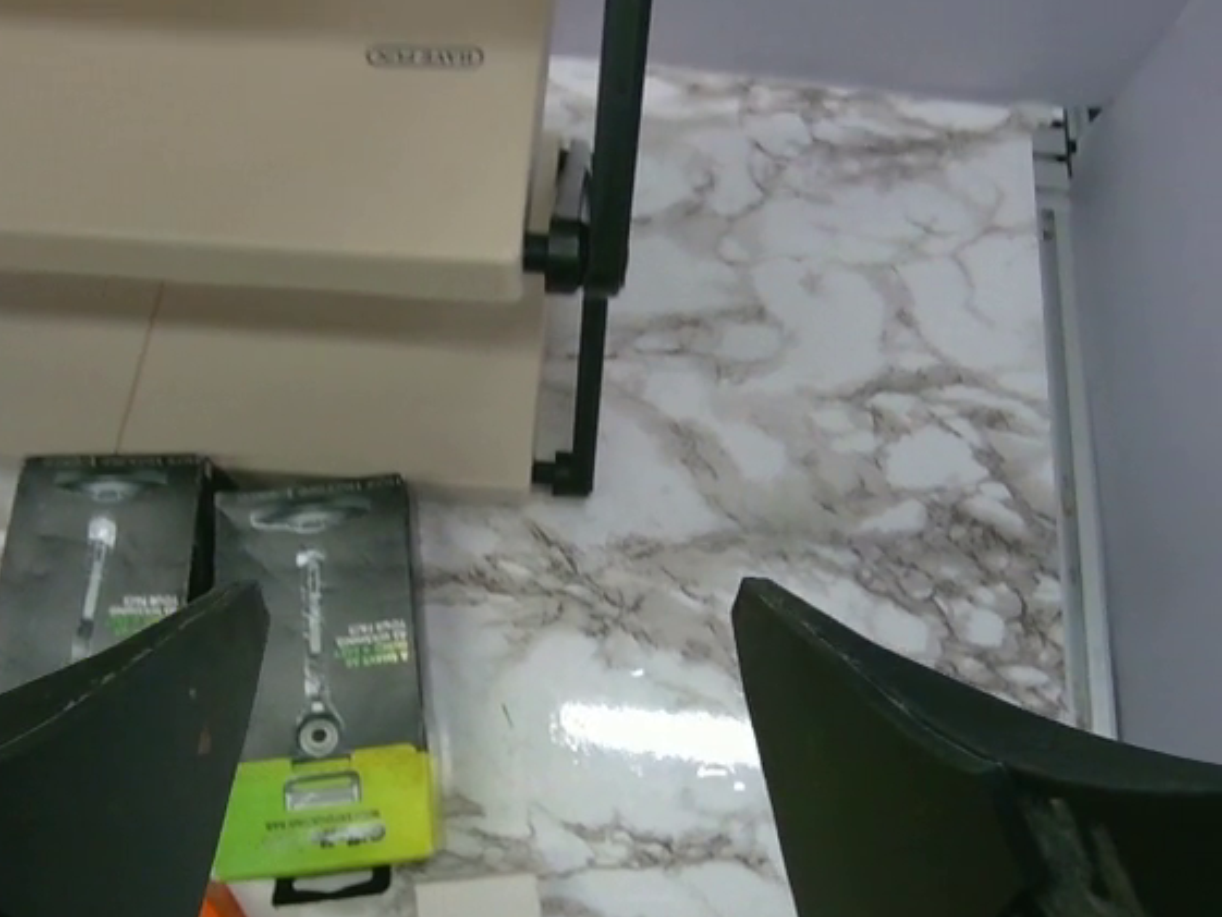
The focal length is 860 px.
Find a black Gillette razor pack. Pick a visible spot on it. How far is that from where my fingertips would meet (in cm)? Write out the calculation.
Where the fingertips would meet: pixel (495, 601), depth ≈ 14.9 cm
Black Gillette razor pack: pixel (105, 549), depth ≈ 42.3 cm
Forward = object depth - fingertip depth = 42.3 - 14.9 = 27.4 cm
Right of the fingertips ≈ -20.5 cm
Down from the fingertips ≈ 1.1 cm
Distance = √(forward² + right² + down²) = √(27.4² + (-20.5)² + 1.1²) = 34.2 cm
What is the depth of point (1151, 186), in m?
0.497
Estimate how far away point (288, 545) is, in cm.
42.1
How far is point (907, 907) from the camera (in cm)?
8.4
